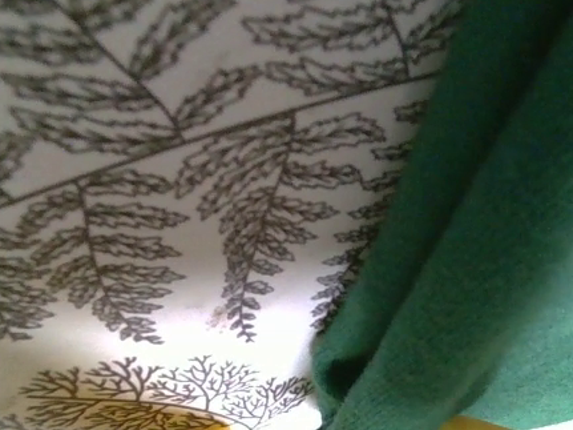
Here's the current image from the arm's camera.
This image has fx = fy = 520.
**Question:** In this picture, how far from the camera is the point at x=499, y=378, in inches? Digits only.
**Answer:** 3.5

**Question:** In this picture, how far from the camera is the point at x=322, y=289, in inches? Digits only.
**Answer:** 2.7

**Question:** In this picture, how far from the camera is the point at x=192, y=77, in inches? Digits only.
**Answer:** 1.6

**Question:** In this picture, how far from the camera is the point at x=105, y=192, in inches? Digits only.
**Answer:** 1.8

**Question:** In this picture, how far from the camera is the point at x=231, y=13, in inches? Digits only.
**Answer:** 1.5

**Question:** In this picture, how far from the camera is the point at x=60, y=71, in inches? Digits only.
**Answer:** 1.5

